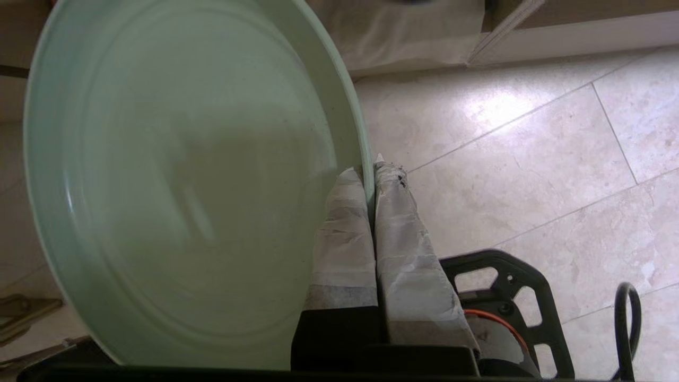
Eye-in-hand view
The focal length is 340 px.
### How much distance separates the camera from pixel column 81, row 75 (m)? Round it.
0.16 metres

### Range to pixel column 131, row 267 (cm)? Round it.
18 centimetres

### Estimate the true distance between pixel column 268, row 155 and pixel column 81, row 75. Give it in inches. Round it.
4 inches

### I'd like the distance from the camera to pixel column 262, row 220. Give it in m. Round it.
0.17 metres

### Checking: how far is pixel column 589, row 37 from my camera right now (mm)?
715 millimetres

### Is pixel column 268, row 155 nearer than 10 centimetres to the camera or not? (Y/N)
N

